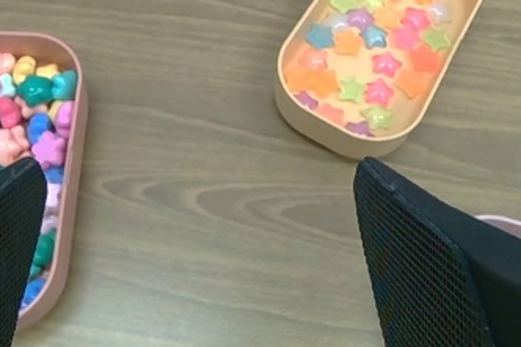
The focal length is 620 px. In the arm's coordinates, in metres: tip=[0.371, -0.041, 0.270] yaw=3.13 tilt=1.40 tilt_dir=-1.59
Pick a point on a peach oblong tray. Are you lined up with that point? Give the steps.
Peach oblong tray: at (366, 57)
Where the gripper would land if it went straight down: (191, 337)
Error right in the image ≈ 0.126 m
Error up in the image ≈ 0.195 m
Image right, in the arm's axes = (cos(yaw), sin(yaw)) = (cos(3.13), sin(3.13)) = (-1.000, 0.012)
Image up, in the arm's axes = (-sin(yaw), cos(yaw)) = (-0.012, -1.000)
Move = error right × image right + error up × image up = 0.126 × (-1.000, 0.012) + 0.195 × (-0.012, -1.000) = (-0.128, -0.193) m
New position = tip + move = (0.371, -0.041) + (-0.128, -0.193) = (0.243, -0.234) m
Distance to move = √((-0.128)² + (-0.193)²) = 0.232 m
Lined up (within 0.02 m)? 0.232 ≥ 0.02, so no
